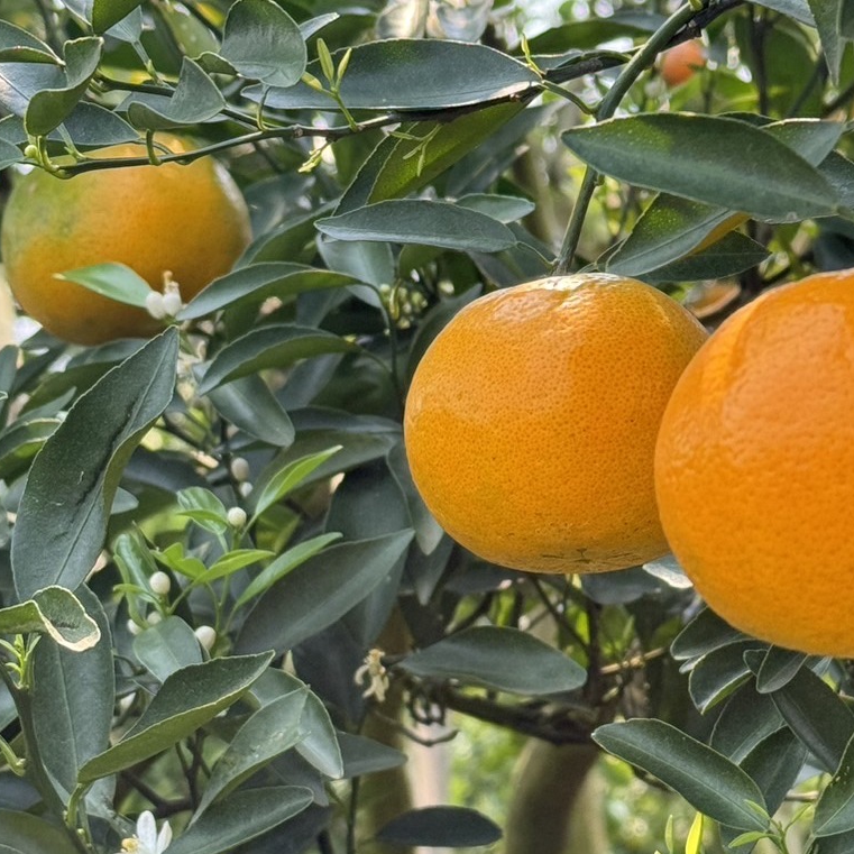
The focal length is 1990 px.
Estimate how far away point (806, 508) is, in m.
0.356
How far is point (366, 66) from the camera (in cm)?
44.1
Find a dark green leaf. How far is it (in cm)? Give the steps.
Position in the image: (414, 77)
Opposite edges: (245, 92), (529, 67)
Size in the image = √((529 − 245)² + (92 − 67)²) = 285 px
Physical size ≈ 6.2 cm
Depth = focal length × physical size / size in the image = 1990 × 6.2 / 285 = 43.3 cm
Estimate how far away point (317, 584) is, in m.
0.515
